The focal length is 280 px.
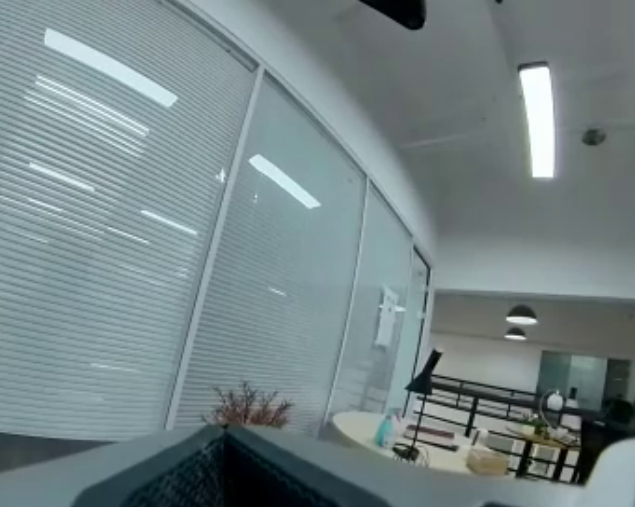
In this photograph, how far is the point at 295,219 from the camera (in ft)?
4.485

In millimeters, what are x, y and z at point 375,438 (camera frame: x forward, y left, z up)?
(1262, -336, -892)

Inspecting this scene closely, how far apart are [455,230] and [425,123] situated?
1450 mm

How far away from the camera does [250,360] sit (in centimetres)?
109.4

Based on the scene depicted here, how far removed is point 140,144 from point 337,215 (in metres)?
1.165

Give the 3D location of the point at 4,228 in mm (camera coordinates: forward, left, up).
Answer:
(420, 754, 97)

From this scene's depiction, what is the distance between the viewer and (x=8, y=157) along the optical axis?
430 mm

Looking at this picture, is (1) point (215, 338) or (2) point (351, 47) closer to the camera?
(1) point (215, 338)

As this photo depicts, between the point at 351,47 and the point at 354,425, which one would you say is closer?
the point at 354,425

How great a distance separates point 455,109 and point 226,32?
2534 mm

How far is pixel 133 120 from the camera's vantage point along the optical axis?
0.734 meters

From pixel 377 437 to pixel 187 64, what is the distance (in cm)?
183.2

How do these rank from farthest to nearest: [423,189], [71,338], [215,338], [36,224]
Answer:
[423,189]
[215,338]
[71,338]
[36,224]

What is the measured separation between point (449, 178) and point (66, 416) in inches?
171.11

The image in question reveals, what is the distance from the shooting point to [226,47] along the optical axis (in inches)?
42.45

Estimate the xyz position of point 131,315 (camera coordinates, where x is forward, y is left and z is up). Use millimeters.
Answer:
(698, 549, -182)

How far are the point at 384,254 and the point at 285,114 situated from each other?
4.326 feet

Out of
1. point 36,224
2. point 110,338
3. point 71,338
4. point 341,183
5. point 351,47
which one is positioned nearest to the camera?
point 36,224

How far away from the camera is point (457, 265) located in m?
3.650

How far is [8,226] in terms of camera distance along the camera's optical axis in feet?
1.404

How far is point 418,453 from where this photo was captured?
3.863 ft

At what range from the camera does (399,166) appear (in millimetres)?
2696

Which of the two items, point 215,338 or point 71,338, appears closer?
point 71,338
